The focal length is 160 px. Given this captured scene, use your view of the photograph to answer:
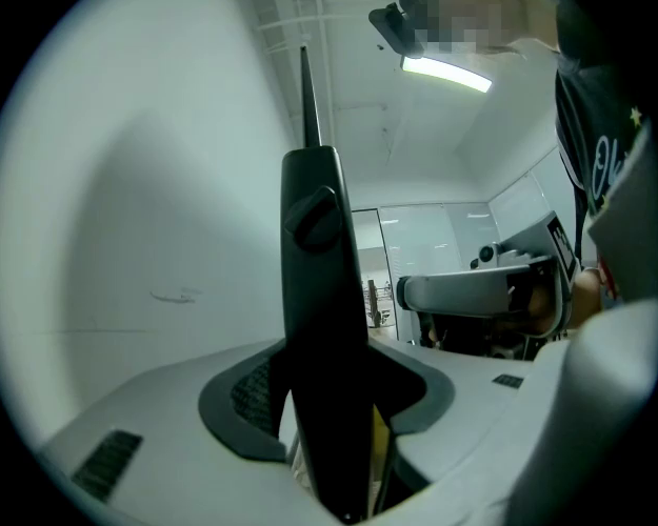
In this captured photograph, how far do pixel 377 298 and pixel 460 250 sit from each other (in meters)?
1.641

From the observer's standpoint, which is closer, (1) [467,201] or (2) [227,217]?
(2) [227,217]

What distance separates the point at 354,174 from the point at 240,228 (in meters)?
2.547

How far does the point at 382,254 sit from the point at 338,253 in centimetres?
243.5

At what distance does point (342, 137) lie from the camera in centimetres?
217.0

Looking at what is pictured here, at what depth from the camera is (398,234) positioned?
2351 millimetres

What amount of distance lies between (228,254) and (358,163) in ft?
9.408

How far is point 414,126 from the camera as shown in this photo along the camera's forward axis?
1.948 metres

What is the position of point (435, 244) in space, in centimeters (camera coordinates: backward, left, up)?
(-228.2, -171.3, 28.9)

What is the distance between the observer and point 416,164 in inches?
98.14

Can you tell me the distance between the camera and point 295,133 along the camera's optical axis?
1.937 meters

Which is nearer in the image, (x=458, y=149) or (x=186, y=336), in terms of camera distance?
(x=186, y=336)

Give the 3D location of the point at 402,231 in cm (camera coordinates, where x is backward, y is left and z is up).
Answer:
(-235.0, -116.2, 48.6)

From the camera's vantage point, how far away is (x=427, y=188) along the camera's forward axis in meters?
2.414

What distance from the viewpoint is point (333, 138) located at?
79.02 inches

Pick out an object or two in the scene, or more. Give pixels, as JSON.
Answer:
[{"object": "clamp knob", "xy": [314, 219]}]

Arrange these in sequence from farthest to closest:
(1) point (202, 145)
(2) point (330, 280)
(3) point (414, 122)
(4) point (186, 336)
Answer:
(3) point (414, 122)
(1) point (202, 145)
(4) point (186, 336)
(2) point (330, 280)

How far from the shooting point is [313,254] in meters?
0.097
